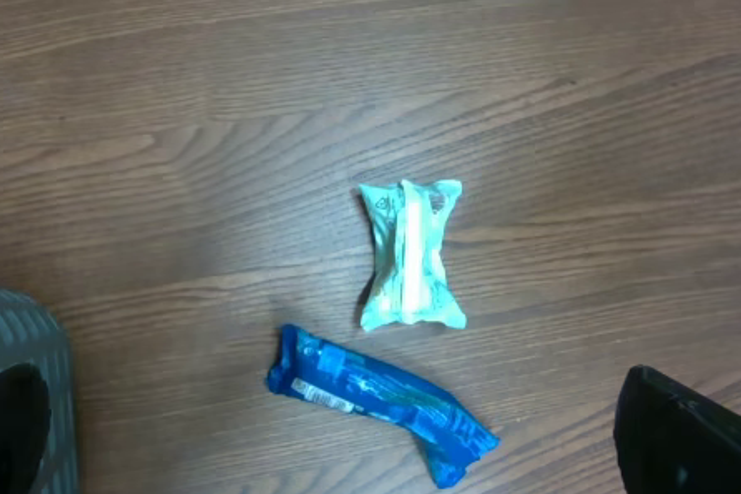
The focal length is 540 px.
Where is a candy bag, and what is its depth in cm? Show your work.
Location: (409, 208)
Opposite edges: (411, 183), (413, 321)
Apparent size = sqrt((413 - 411)**2 + (321 - 183)**2) = 138 px
Real size ~ 10.6 cm
Distance from the camera = focal length * real size / apparent size = 540 * 10.6 / 138 = 41.5 cm
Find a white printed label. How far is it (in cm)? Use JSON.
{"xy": [316, 395], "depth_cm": 40.1}
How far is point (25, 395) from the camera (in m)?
0.088
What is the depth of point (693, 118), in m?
0.500
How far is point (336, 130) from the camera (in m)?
0.463
